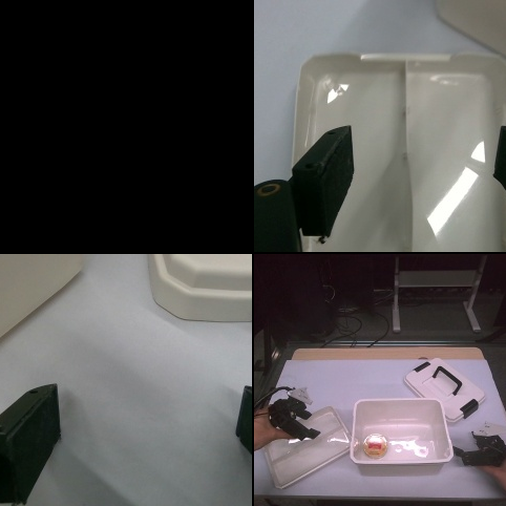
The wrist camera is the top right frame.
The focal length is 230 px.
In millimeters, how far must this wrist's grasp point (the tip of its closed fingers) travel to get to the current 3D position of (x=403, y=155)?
91

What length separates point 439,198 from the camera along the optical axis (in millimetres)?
193

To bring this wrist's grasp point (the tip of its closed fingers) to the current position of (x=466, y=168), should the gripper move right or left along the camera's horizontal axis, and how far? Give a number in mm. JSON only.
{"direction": "right", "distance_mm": 54}

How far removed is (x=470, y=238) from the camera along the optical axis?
0.608 ft

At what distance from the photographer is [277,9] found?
9.02 inches

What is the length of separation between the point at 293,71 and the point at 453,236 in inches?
8.06

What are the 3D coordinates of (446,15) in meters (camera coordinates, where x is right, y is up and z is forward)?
(0.063, 0.104, 0.208)

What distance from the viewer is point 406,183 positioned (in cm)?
19.7

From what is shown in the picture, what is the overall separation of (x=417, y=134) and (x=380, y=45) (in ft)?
0.30

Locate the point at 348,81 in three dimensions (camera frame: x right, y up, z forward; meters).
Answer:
(-0.029, 0.041, 0.214)

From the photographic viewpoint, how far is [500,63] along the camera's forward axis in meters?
0.20

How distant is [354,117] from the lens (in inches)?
8.25

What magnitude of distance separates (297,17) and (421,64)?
0.13m

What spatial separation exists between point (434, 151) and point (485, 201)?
61mm

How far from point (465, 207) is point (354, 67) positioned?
0.16m

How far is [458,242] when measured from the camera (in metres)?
0.19

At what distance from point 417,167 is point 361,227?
0.226 ft

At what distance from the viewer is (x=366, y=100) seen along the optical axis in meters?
0.21

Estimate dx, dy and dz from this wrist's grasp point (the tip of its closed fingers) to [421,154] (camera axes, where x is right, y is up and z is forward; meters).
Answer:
(0.015, -0.018, 0.088)

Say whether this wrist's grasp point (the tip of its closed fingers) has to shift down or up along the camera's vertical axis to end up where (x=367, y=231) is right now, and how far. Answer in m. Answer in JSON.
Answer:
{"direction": "down", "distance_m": 0.082}

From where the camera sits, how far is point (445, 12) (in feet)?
0.68

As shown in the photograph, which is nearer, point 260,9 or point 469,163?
point 469,163

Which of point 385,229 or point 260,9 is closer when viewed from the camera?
point 385,229

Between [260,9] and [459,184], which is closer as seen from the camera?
[459,184]

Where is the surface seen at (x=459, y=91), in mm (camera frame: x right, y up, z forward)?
(73, 32, 204)
